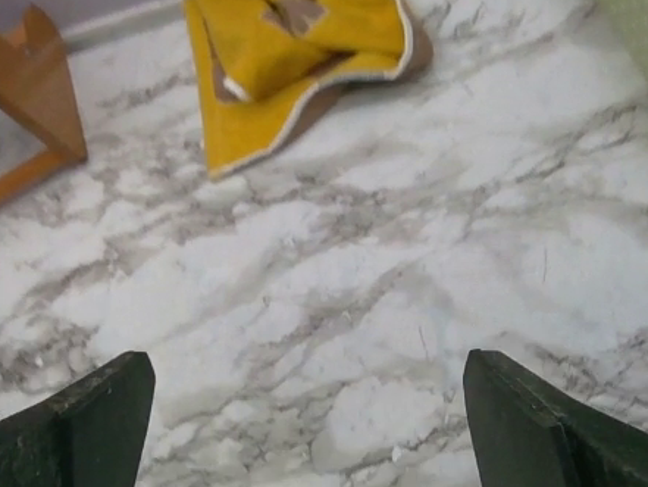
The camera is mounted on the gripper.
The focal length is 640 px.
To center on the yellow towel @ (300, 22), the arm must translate left.
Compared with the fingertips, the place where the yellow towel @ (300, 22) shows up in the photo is higher.
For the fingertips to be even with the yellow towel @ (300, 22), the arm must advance 356 mm.
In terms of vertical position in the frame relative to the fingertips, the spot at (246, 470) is further down.
